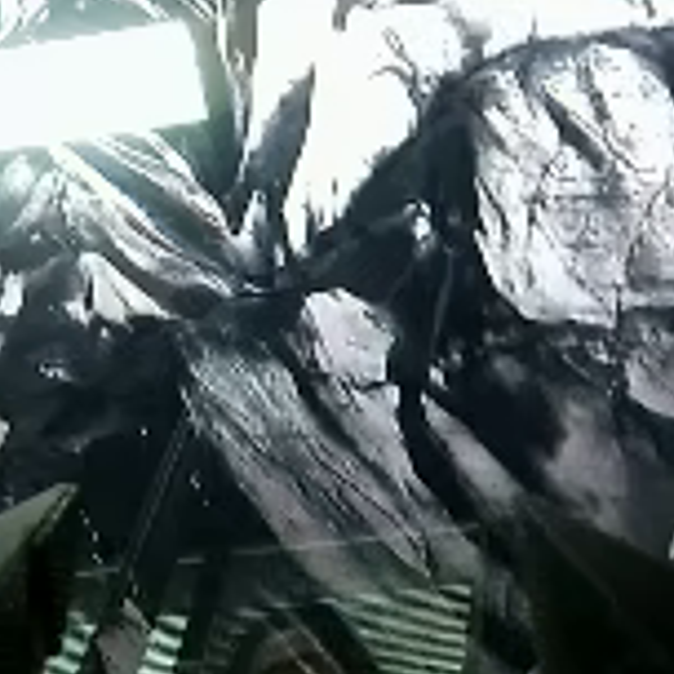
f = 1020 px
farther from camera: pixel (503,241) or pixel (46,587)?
pixel (503,241)

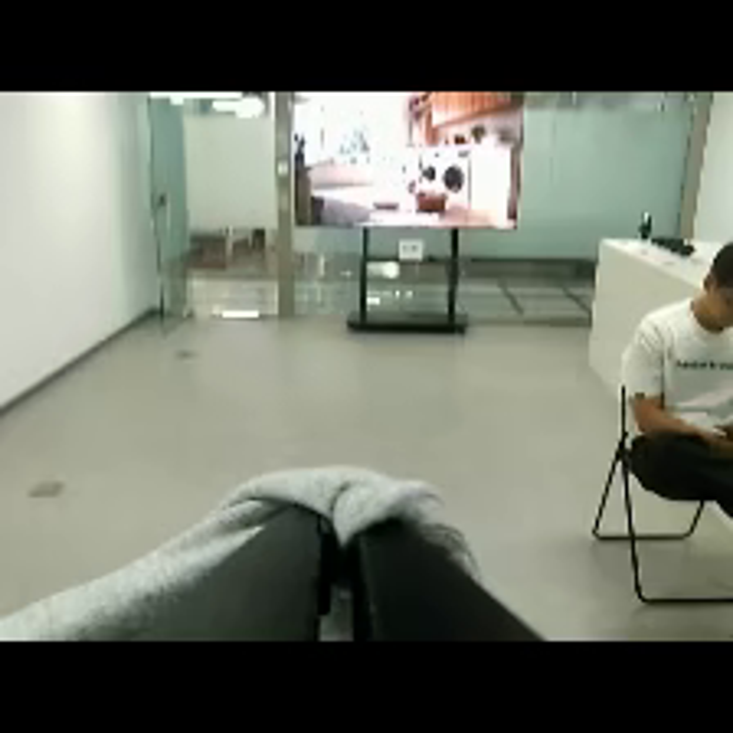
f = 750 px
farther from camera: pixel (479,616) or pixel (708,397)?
pixel (708,397)

